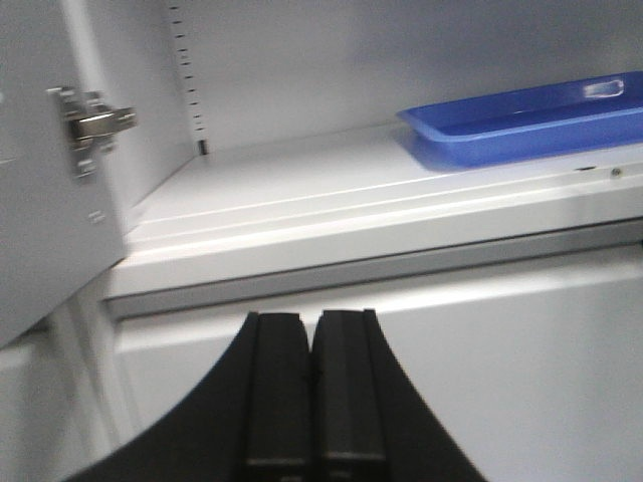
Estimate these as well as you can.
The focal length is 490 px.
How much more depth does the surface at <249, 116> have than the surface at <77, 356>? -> 16 in.
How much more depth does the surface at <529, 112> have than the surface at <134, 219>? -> 7 in.
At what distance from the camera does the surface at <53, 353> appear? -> 14 in.
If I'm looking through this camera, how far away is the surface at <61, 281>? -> 12 in.
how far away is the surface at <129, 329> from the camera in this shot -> 15 in.
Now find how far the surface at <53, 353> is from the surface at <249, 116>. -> 19 in.
